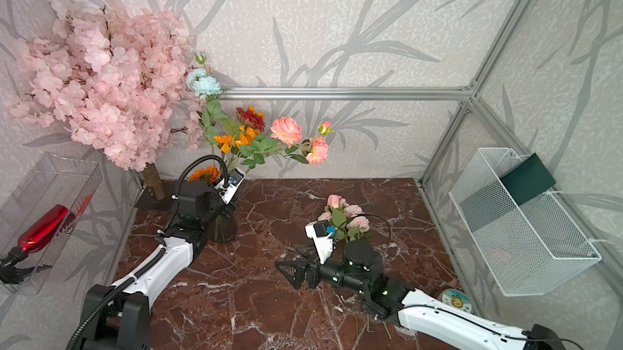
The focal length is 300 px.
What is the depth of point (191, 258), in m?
0.63
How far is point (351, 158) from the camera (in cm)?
119.7
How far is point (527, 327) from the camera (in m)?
0.79
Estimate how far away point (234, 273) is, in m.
0.97
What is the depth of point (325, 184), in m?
1.23
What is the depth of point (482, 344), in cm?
45.5
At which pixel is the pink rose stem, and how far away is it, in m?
(334, 200), 1.047 m
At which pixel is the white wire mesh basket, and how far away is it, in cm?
(537, 241), 61.4 cm
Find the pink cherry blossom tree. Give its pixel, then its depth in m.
(133, 103), 0.808 m
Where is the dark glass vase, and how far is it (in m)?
(223, 229), 1.007 m
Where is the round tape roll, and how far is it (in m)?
(455, 298), 0.828 m
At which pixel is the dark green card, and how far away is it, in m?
(530, 178), 0.733 m
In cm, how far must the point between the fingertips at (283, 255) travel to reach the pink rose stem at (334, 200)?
39.5
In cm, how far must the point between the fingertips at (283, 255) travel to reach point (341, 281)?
15.5
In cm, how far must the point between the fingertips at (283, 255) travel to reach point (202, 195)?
24.5
